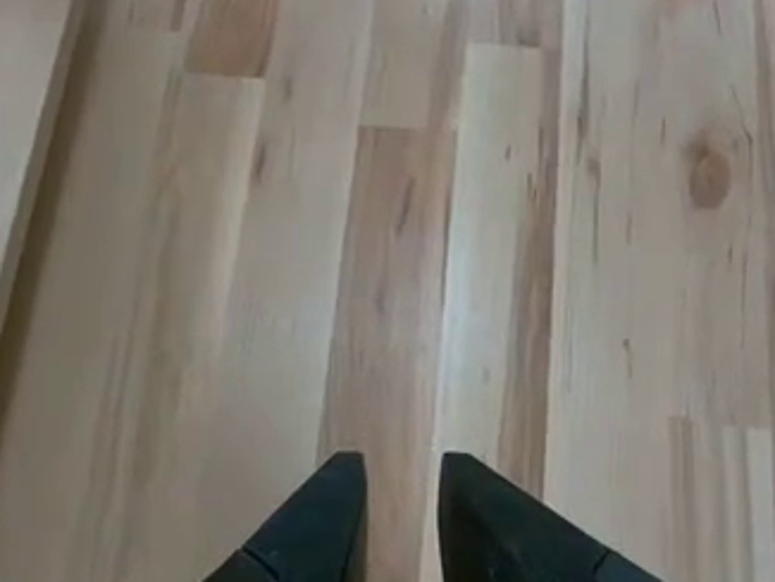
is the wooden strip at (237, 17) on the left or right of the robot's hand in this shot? Left
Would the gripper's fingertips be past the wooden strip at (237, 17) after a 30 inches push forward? Yes
